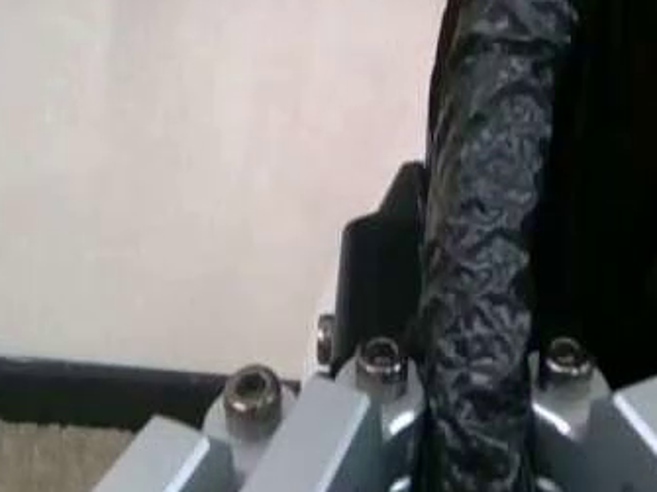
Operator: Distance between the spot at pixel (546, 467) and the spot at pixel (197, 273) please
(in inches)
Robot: Around 18.6 in.
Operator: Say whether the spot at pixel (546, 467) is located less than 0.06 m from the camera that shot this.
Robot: no
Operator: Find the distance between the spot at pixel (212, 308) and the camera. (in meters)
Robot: It's about 0.564 m away.
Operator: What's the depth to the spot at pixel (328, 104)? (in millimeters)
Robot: The spot at pixel (328, 104) sits about 496 mm away.
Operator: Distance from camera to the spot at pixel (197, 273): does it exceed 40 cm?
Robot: yes
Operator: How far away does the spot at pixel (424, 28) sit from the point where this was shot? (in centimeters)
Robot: Maybe 48.2 cm.
